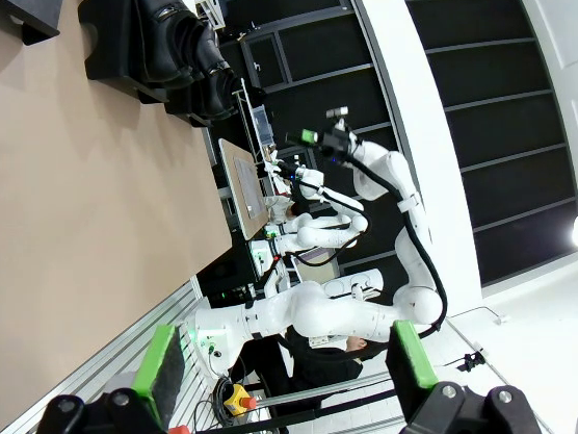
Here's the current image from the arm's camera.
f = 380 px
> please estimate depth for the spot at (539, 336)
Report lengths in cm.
352.0 cm
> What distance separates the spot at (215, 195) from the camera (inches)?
47.9 in
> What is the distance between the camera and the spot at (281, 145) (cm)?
523.4 cm
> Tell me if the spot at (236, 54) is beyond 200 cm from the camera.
yes
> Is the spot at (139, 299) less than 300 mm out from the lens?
no
